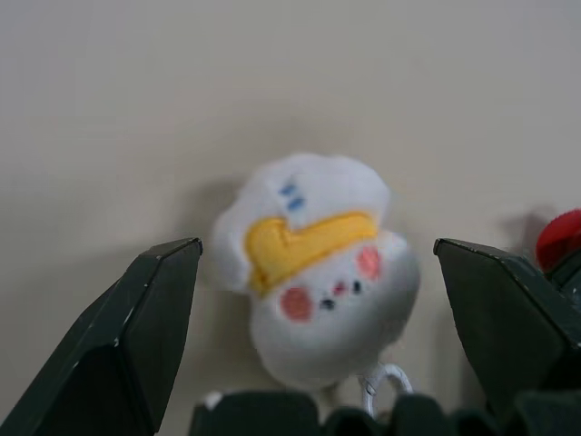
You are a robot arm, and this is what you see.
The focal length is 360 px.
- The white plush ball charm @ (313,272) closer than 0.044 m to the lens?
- no
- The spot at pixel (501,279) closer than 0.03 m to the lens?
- no
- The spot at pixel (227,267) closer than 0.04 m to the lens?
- no
